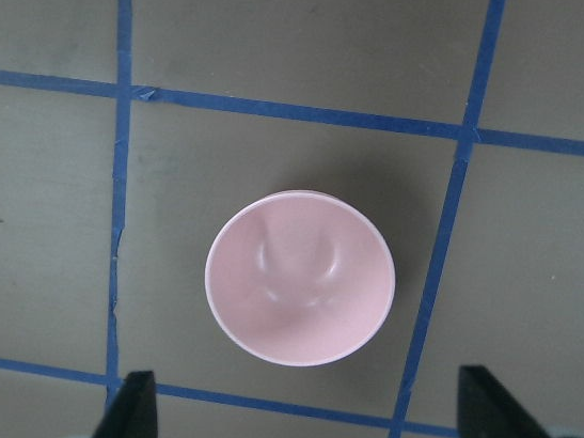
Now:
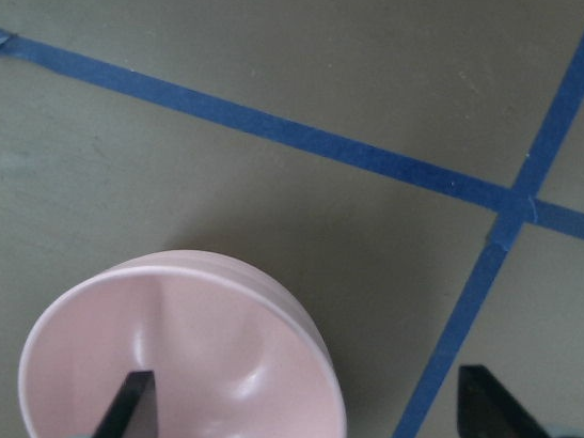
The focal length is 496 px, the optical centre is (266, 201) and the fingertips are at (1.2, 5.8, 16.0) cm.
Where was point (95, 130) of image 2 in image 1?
[212, 137]
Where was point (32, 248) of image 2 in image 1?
[179, 218]
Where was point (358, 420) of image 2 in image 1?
[399, 289]
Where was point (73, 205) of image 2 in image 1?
[202, 185]
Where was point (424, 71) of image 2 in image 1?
[400, 67]
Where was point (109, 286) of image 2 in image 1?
[243, 218]
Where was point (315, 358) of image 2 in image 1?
[372, 233]
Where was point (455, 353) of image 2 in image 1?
[450, 231]
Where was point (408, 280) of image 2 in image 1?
[413, 191]
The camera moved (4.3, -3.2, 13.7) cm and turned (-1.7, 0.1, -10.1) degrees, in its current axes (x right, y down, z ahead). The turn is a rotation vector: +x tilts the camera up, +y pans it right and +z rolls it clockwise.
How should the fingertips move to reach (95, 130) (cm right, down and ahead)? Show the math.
Match in image 1: (212, 137)
Lens distortion: small
With the camera's turn undone = (212, 137) rotated by (1.7, -0.1, 10.1) degrees = (224, 113)
Disparity in x = 224 − 95 = 129 px
Pixels from centre = 224 − 266 = -42 px
Depth = (focal length × move right − pixels from centre × move ahead) ÷ disparity = (496 × 4.3 − (-42) × 13.7) ÷ 129 = (2132.8 − (-575.4)) ÷ 129 = 2708.2 ÷ 129 = 21.0 cm
Right of the camera = (x − centre x) × depth ÷ focal length = (95 − 266) × 21.0 ÷ 496 = -7.2 cm
Down from the camera = (y − centre y) × depth ÷ focal length = (130 − 201) × 21.0 ÷ 496 = -3.0 cm
Offset = (right, down, depth) − fingertips = (-7.2, -3.0, 21.0) − (1.2, 5.8, 16.0) = (-8.4, -8.8, 5.0) cm
Would closing now pinch that exact spot? no
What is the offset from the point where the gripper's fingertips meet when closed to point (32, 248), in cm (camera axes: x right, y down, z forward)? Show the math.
Match in image 1: (179, 218)
Lens distortion: small
With the camera's turn undone = (179, 218) rotated by (1.7, -0.1, 10.1) degrees = (178, 188)
Disparity in x = 178 − 32 = 146 px
Pixels from centre = 178 − 266 = -88 px
Depth = (focal length × move right − pixels from centre × move ahead) ÷ disparity = (496 × 4.3 − (-88) × 13.7) ÷ 146 = (2132.8 − (-1205.6)) ÷ 146 = 3338.4 ÷ 146 = 22.9 cm
Right of the camera = (x − centre x) × depth ÷ focal length = (32 − 266) × 22.9 ÷ 496 = -10.8 cm
Down from the camera = (y − centre y) × depth ÷ focal length = (248 − 201) × 22.9 ÷ 496 = 2.2 cm
Offset = (right, down, depth) − fingertips = (-10.8, 2.2, 22.9) − (1.2, 5.8, 16.0) = (-12.0, -3.6, 6.9) cm
Would closing now pinch that exact spot? no
